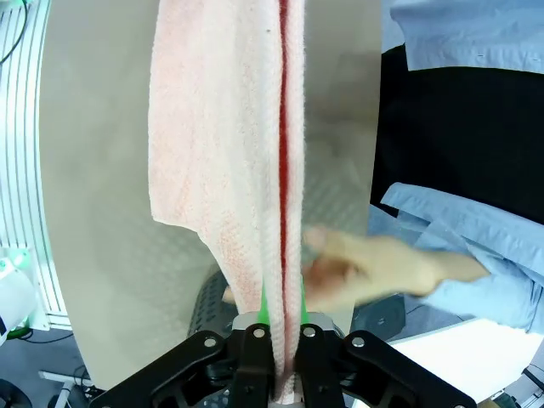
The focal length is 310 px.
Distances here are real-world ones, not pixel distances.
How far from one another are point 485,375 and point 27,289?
154.2cm

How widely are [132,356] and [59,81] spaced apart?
0.537 metres

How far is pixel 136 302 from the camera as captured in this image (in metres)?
0.510

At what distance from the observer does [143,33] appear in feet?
1.312

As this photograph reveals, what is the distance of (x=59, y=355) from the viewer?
4.753 ft

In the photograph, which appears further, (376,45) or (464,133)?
(376,45)

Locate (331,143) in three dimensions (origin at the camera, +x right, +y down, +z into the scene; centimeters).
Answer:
(9.8, -11.1, 50.7)

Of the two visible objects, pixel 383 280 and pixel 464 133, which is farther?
pixel 464 133

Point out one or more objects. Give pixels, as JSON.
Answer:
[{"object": "towel", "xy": [230, 144]}]

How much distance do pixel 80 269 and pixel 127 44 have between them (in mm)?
393

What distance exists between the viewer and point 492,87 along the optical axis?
0.318 m

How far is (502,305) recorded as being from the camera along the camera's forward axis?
0.995 ft

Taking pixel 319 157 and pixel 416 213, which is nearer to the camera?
pixel 416 213

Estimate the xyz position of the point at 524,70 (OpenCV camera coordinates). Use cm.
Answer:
(31.8, -17.6, 26.8)

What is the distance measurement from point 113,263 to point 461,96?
2.022 ft

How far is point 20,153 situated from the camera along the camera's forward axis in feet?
1.704

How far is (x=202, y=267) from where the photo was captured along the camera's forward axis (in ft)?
1.700

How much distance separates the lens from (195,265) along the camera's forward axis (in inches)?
20.27
